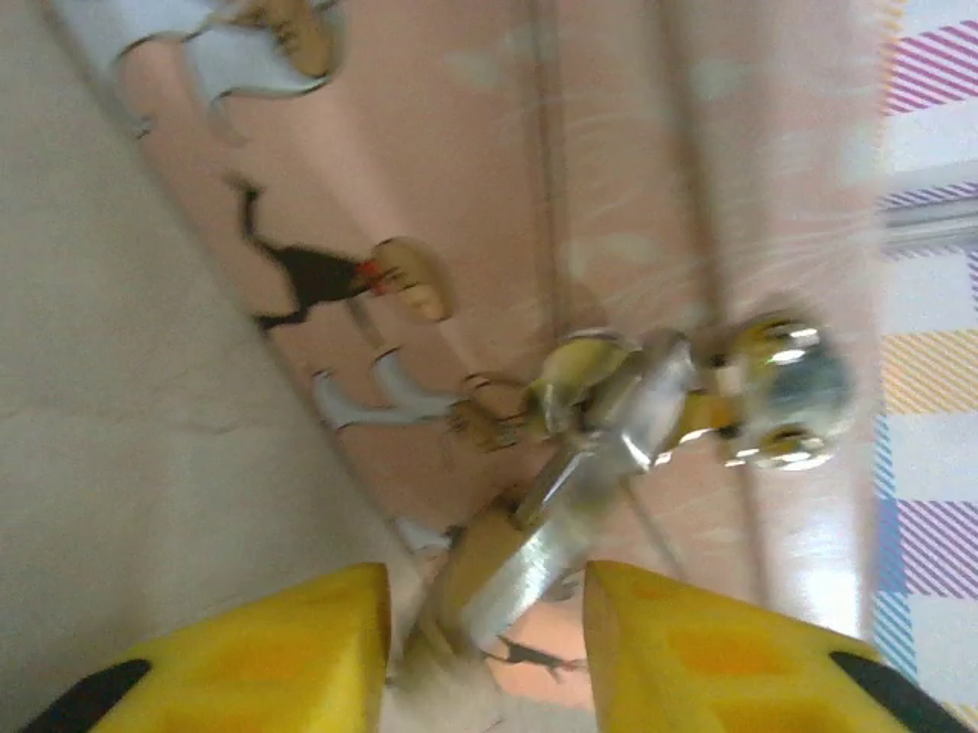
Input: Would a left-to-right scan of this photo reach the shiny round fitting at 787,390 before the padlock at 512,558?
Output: No
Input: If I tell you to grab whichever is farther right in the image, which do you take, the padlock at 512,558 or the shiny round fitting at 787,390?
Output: The shiny round fitting
